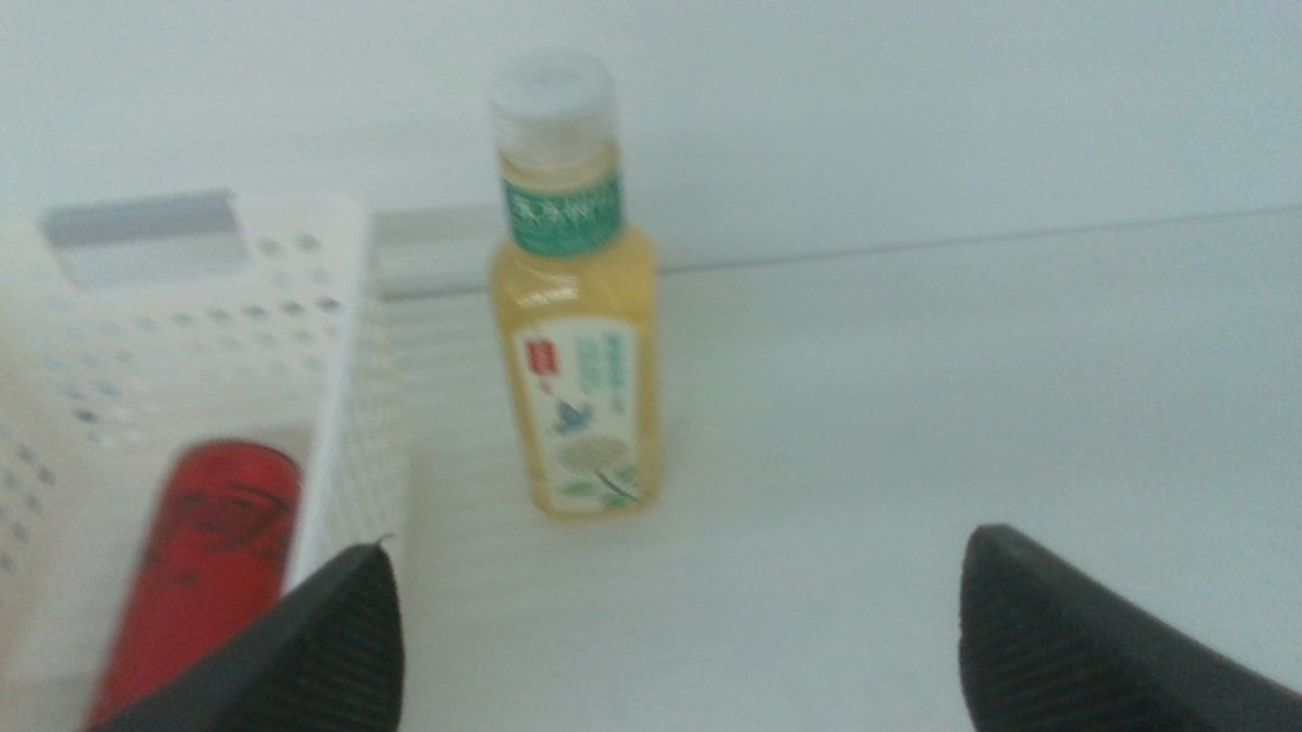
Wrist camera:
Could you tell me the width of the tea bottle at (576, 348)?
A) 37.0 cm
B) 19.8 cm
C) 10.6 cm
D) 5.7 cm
D
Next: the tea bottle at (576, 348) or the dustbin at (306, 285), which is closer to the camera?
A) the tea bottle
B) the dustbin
A
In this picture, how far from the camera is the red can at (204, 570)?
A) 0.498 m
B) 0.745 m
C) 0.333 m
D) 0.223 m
C
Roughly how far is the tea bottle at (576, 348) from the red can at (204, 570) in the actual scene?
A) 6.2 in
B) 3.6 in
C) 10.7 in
A
